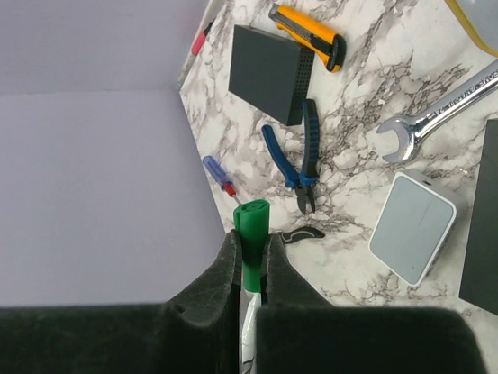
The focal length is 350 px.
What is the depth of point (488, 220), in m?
0.282
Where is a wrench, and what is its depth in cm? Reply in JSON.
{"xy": [411, 129], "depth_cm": 34.1}
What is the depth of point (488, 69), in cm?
27.9
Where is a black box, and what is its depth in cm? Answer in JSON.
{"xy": [272, 66], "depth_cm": 46.7}
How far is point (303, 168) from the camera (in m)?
0.464
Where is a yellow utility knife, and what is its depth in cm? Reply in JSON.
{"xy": [308, 31], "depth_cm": 41.7}
